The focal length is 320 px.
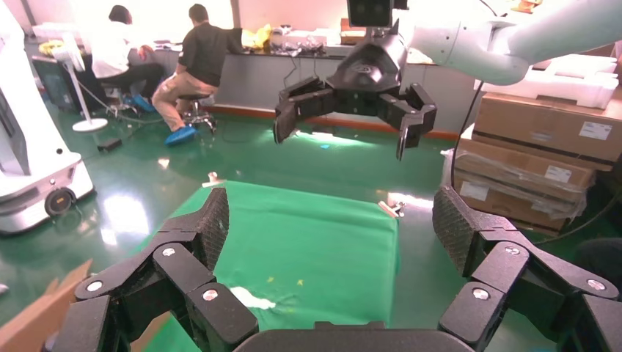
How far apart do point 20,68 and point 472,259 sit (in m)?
1.939

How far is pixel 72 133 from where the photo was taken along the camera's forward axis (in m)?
2.672

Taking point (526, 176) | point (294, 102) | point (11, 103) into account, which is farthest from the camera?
point (526, 176)

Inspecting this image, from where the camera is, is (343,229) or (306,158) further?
(306,158)

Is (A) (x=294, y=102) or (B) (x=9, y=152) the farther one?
(B) (x=9, y=152)

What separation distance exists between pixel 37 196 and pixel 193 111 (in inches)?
59.91

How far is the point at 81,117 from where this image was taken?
2.993 meters

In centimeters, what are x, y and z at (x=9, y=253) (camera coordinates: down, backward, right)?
(35.2, -151.6, -144.5)

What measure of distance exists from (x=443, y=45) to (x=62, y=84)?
11.840 feet

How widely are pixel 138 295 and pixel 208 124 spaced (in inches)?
116.15

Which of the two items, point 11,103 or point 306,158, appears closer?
point 11,103

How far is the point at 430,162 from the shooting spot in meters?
2.396

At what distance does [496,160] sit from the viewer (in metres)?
1.708

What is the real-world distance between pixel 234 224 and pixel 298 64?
7.748 ft

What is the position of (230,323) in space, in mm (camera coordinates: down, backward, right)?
(35, -77, -20)

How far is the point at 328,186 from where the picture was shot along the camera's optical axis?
6.883ft

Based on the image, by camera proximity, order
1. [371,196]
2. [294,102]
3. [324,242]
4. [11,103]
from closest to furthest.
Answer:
1. [294,102]
2. [324,242]
3. [11,103]
4. [371,196]

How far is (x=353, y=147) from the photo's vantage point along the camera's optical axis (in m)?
2.588

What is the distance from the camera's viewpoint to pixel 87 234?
1649mm

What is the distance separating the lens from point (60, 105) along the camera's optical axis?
3.162 meters

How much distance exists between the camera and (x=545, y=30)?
1.528 ft

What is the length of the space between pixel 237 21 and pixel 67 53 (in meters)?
1.467

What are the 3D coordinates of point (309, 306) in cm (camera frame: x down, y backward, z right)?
(23.9, -60.3, -0.5)
